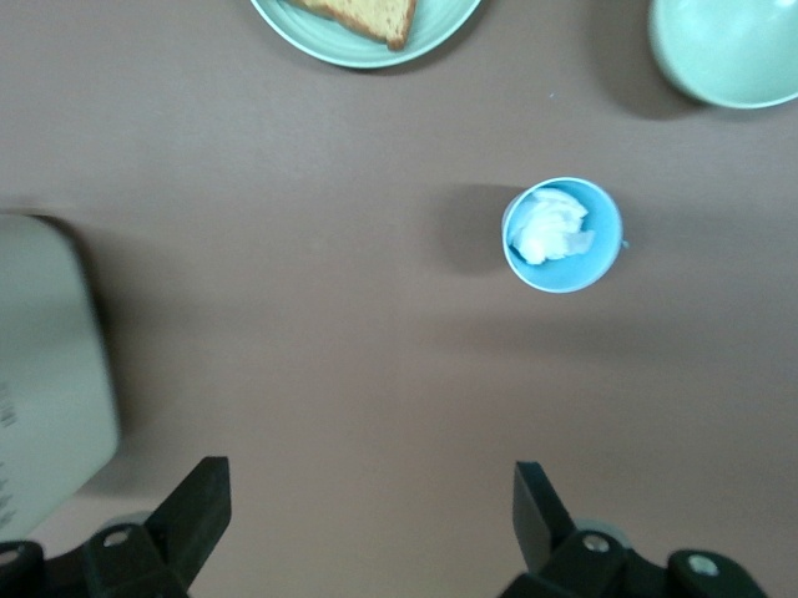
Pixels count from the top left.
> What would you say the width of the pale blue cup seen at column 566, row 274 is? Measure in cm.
8.3 cm
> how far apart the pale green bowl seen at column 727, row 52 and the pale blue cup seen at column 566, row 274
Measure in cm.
19.9 cm
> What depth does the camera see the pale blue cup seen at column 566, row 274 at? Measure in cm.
35.5 cm
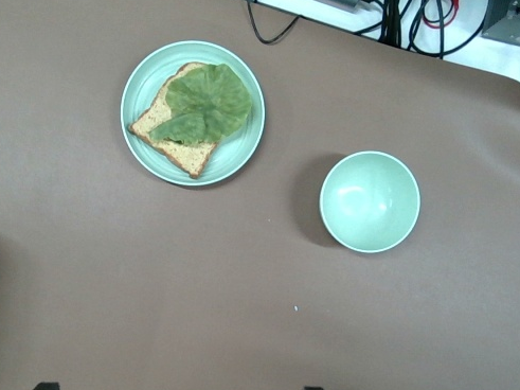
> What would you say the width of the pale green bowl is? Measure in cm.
13.2 cm
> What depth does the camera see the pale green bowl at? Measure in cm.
58.4 cm
